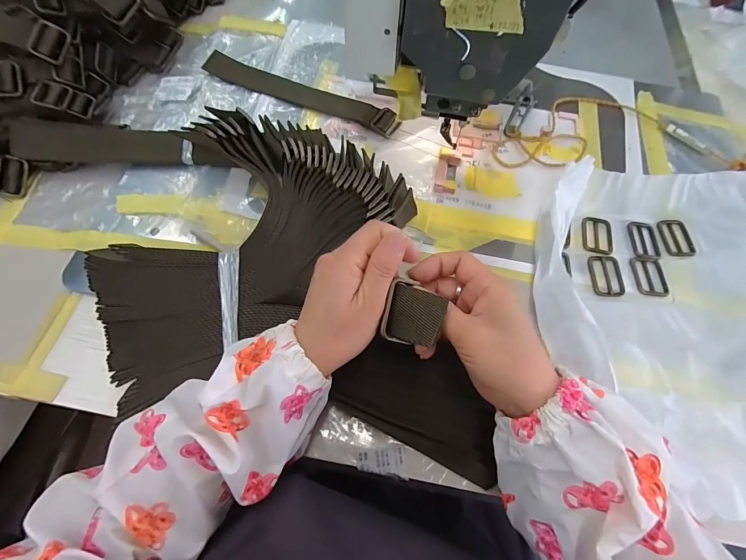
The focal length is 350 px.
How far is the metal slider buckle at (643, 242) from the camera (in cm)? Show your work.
Opposite edges: (637, 222), (648, 258)
Real size: about 4.1 cm
Apparent size = sqrt((648 - 637)^2 + (258 - 222)^2) = 38 px
Distance = focal length * real size / apparent size = 350 * 4.1 / 38 = 37.8 cm
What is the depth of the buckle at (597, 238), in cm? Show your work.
Opposite edges: (597, 217), (597, 253)
Real size: about 3.8 cm
Apparent size = 253 - 217 = 36 px
Distance = focal length * real size / apparent size = 350 * 3.8 / 36 = 36.9 cm
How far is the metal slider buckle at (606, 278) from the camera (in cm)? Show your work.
Opposite edges: (606, 255), (606, 296)
Real size: about 4.1 cm
Apparent size = 296 - 255 = 41 px
Distance = focal length * real size / apparent size = 350 * 4.1 / 41 = 35.0 cm
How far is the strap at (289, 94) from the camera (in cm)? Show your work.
Opposite edges: (206, 60), (397, 127)
Real size: about 25.8 cm
Apparent size = sqrt((397 - 206)^2 + (127 - 60)^2) = 202 px
Distance = focal length * real size / apparent size = 350 * 25.8 / 202 = 44.7 cm
